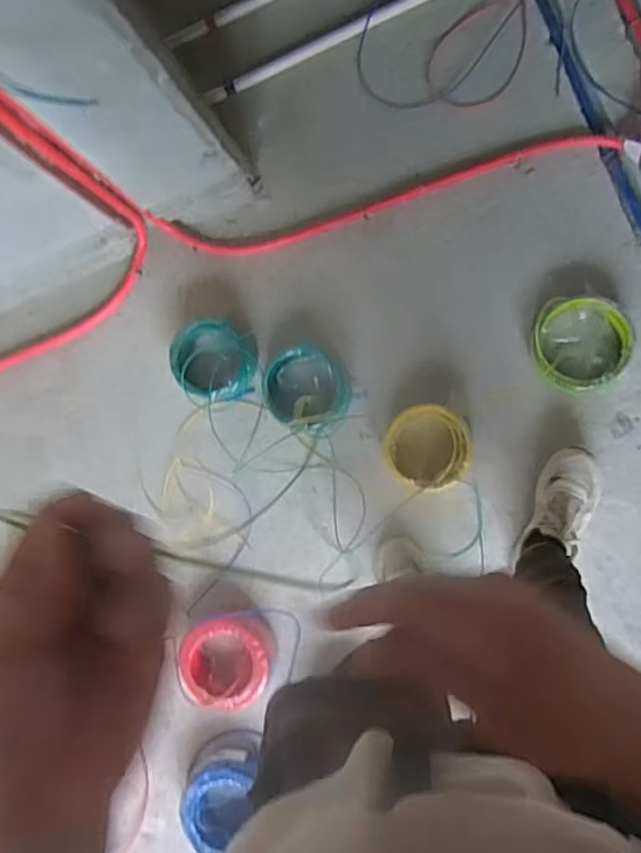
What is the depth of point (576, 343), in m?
1.262
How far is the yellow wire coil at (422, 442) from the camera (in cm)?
133.5
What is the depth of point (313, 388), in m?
1.360
